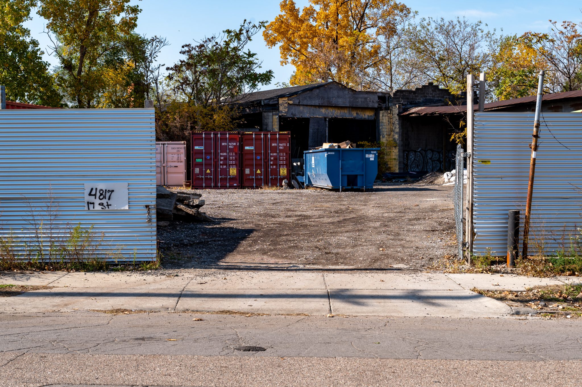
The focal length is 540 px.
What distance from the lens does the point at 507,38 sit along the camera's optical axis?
45.1 metres

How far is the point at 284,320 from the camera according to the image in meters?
6.34

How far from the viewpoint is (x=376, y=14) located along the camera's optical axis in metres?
51.5

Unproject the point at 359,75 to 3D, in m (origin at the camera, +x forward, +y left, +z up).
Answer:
(50.78, -6.39, 11.11)

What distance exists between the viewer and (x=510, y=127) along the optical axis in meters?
9.02

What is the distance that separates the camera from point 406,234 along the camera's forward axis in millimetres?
11984

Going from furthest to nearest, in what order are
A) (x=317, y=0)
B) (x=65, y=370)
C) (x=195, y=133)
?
(x=317, y=0) → (x=195, y=133) → (x=65, y=370)

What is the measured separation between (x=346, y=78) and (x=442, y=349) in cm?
4668

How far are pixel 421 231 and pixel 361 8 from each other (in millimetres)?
43348

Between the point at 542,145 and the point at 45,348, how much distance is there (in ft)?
26.3

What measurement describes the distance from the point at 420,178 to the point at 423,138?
4.66 metres

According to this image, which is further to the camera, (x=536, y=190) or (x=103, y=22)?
(x=103, y=22)

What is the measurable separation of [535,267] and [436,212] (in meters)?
6.48

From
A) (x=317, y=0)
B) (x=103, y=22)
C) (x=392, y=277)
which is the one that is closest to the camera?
(x=392, y=277)

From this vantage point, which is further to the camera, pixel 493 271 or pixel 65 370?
pixel 493 271

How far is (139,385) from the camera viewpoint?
4176 millimetres

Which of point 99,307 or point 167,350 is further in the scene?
point 99,307

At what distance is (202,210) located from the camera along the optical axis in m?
16.6

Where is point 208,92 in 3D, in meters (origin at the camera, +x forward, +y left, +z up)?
(36.25, 5.56, 6.80)

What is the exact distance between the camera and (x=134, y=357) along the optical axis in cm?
481

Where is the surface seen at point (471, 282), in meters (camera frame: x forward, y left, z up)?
(8.03, -2.68, -1.33)

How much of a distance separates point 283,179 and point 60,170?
19232 mm

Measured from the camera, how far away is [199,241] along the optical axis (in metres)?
11.4
